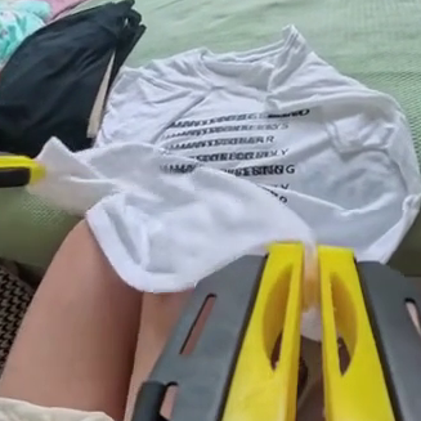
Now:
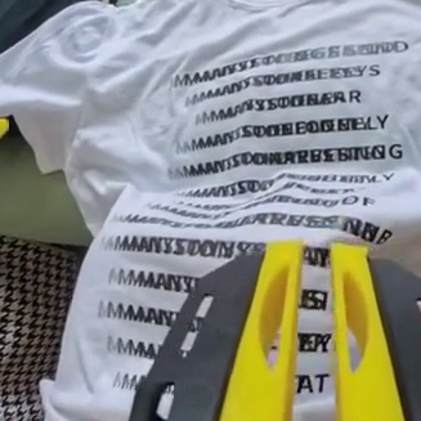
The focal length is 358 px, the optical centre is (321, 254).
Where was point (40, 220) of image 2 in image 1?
[24, 231]
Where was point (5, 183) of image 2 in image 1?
[2, 196]
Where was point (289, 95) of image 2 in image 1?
[222, 146]
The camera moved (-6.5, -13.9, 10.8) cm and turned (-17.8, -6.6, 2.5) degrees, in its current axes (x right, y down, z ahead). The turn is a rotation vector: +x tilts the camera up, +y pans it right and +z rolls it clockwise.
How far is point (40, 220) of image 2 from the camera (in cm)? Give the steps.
Match in image 1: (24, 231)
Lens distortion: too large to triangulate
Depth by eye ≈ 44.4 cm
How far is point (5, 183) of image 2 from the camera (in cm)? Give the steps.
Match in image 1: (2, 196)
Lens distortion: too large to triangulate
Depth by eye ≈ 42.3 cm
